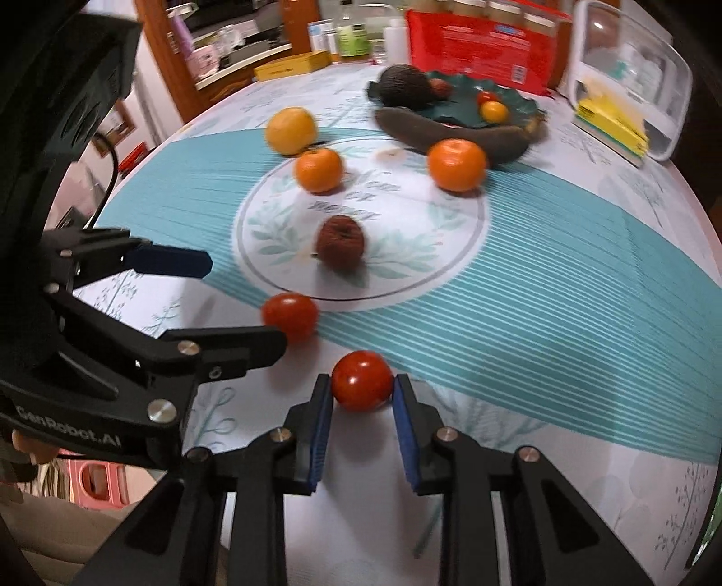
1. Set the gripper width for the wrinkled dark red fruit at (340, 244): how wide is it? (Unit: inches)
1.1
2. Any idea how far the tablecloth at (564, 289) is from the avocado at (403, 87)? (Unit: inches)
10.6
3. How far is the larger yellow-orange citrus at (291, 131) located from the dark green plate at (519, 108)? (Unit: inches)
12.0
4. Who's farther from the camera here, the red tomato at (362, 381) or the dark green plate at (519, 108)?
dark green plate
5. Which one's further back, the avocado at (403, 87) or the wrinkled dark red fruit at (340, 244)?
avocado
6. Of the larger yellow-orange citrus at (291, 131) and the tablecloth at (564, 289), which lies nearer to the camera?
tablecloth
